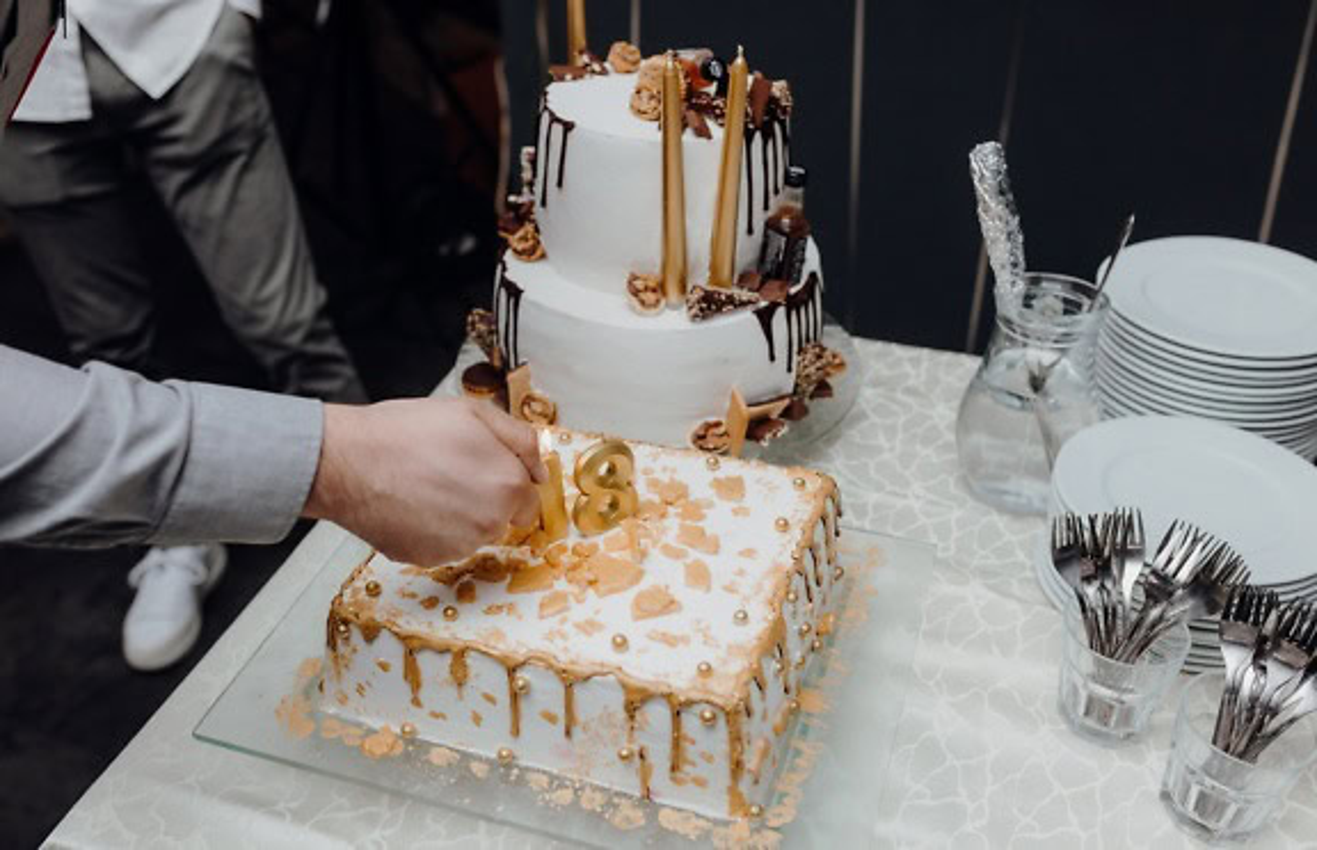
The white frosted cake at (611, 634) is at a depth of 1201 millimetres.
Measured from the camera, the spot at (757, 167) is 1419 millimetres away.
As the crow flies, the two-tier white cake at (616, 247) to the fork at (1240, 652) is 540 millimetres.
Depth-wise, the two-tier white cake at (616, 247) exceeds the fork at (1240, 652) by 244 millimetres.
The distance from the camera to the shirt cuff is 1150 millimetres.
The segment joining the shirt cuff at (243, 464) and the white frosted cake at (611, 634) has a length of 253 millimetres.
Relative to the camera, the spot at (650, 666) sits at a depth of 1179 millimetres.
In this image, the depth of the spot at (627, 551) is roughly 1263 millimetres.
